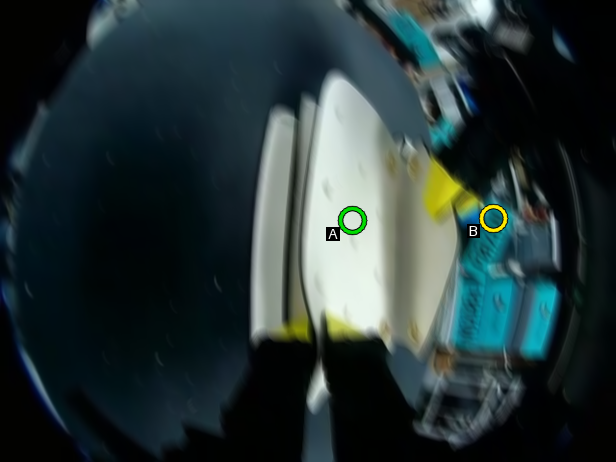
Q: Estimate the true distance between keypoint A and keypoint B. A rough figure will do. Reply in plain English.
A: In the real scene, keypoint A and keypoint B are separated by 37 inches, point to point.
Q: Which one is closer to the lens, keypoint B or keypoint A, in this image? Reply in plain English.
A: Between keypoint B and keypoint A, the one that comes first in depth is keypoint A.
